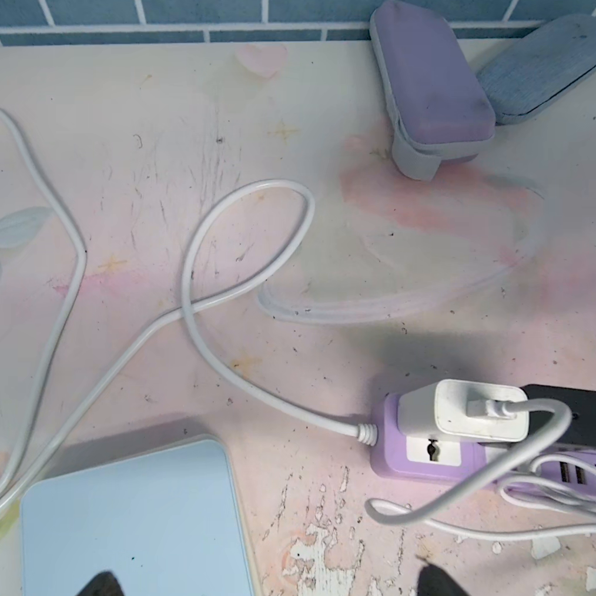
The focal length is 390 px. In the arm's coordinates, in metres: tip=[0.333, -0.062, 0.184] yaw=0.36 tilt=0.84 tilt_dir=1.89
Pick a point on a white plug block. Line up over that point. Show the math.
White plug block: pixel (435, 417)
Going straight down, the gripper lands at: (257, 536)
Offset right in the picture ≈ 0.087 m
Offset up in the picture ≈ 0.054 m
Picture right, in the arm's axes = (cos(yaw), sin(yaw)) = (cos(0.36), sin(0.36)) = (0.936, 0.352)
Picture up, in the arm's axes = (-sin(yaw), cos(yaw)) = (-0.352, 0.936)
Move = offset right × picture right + offset up × picture up = 0.087 × (0.936, 0.352) + 0.054 × (-0.352, 0.936) = (0.062, 0.081) m
New position = tip + move = (0.333, -0.062) + (0.062, 0.081) = (0.395, 0.019) m
Distance to move = √(0.062² + 0.081²) = 0.102 m
Lined up before moving (within 0.02 m)? 0.102 ≥ 0.02, so no
